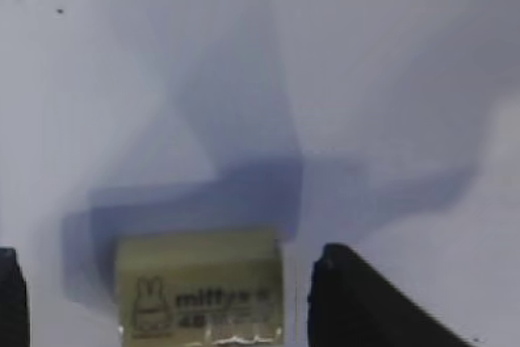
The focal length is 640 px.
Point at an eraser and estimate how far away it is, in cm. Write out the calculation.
Location: (200, 309)
Opposite edges: (117, 296), (282, 285)
Size in the image = √((282 − 117)² + (296 − 285)²) = 165 px
True size ≈ 3.1 cm
Distance = focal length × true size ÷ size in the image = 640 × 3.1 ÷ 165 = 12.0 cm
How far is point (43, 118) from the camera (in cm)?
12.3
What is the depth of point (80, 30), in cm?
11.6
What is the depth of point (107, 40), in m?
0.117
